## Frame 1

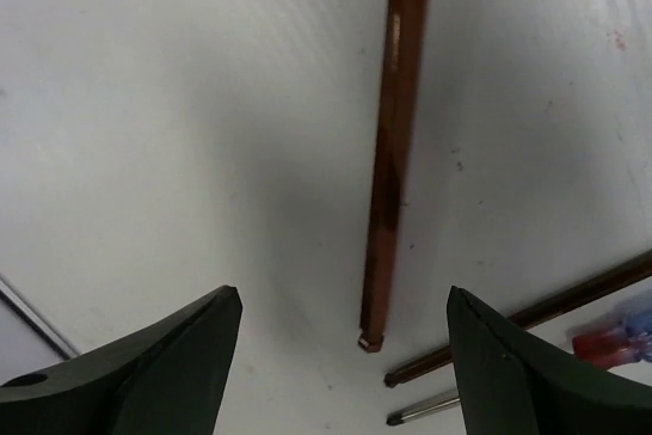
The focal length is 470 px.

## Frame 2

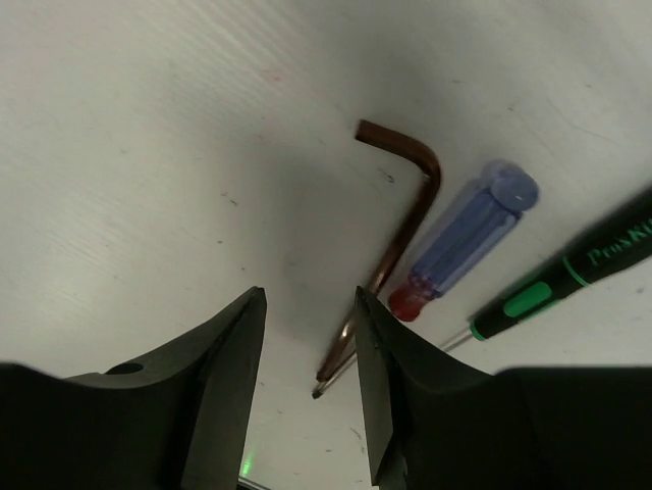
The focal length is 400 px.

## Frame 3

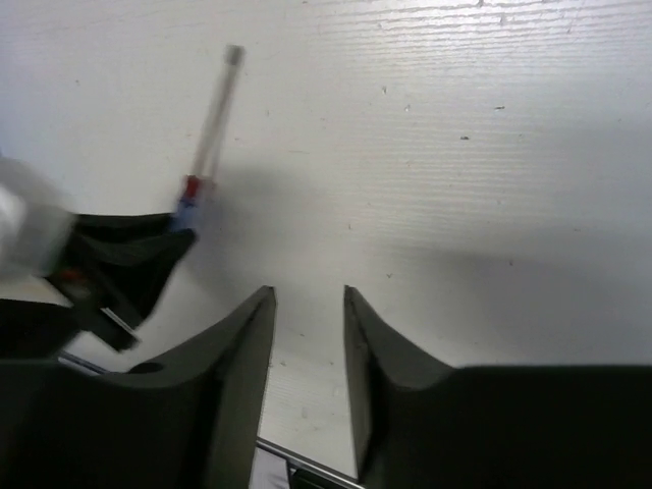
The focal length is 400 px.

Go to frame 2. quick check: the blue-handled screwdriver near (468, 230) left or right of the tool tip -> Right.
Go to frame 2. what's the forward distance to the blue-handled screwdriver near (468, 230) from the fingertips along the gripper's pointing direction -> 14 mm.
